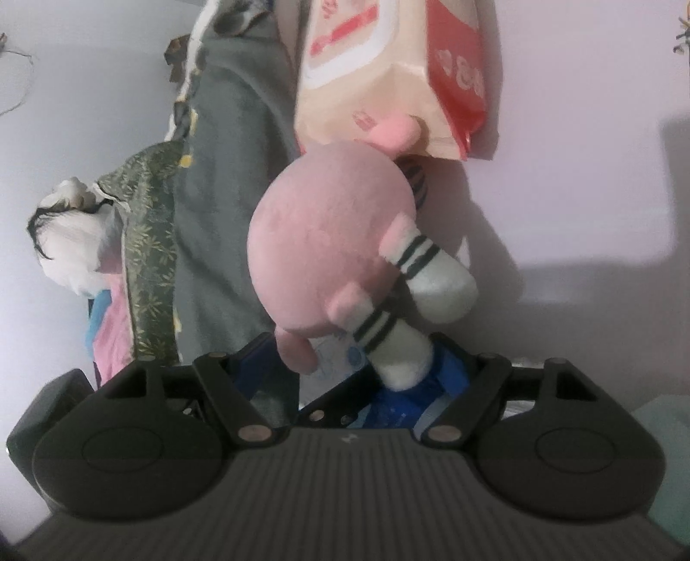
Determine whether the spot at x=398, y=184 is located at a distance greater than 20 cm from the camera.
no
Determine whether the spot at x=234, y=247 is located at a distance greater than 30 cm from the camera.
no
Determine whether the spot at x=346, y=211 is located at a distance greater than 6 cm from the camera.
yes
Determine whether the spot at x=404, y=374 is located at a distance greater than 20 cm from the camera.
no
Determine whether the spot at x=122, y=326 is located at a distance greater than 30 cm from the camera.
yes
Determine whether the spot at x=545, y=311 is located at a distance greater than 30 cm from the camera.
no
